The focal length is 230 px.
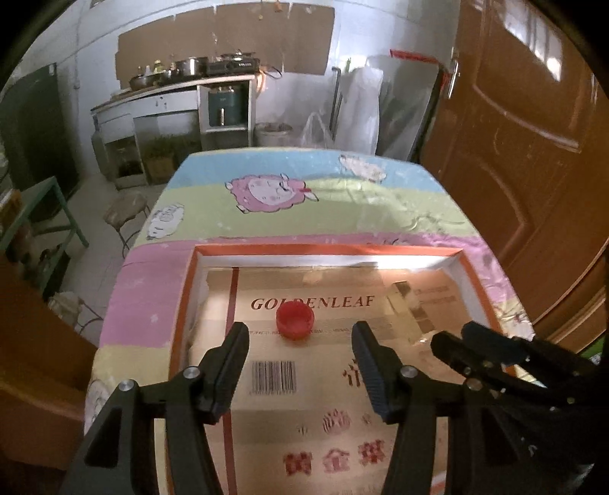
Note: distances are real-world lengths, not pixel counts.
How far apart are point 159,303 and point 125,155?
1824 millimetres

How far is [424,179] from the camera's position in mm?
430

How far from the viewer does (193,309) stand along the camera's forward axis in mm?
182

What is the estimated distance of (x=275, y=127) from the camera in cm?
156.6

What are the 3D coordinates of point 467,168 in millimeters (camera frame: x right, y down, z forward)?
(573, -336, 605)

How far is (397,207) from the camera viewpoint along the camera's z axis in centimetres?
33.3

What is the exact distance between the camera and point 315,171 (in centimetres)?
37.5

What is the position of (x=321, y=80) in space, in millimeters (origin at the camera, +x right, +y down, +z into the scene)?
(154, -1444, 1393)

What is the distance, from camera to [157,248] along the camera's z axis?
233mm

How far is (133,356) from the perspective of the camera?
152mm

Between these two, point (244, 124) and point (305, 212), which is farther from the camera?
point (244, 124)

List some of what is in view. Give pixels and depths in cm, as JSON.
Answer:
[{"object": "orange-rimmed tray", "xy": [463, 267], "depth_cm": 23.2}, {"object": "kitchen counter", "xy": [171, 95], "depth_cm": 96.0}]

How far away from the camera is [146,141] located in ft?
4.095

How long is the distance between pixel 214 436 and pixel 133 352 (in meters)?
0.100

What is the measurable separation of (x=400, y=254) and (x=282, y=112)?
181.1 centimetres

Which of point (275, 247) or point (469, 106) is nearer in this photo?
point (275, 247)

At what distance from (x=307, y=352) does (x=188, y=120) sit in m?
1.799

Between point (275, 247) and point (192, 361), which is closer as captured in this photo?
point (192, 361)
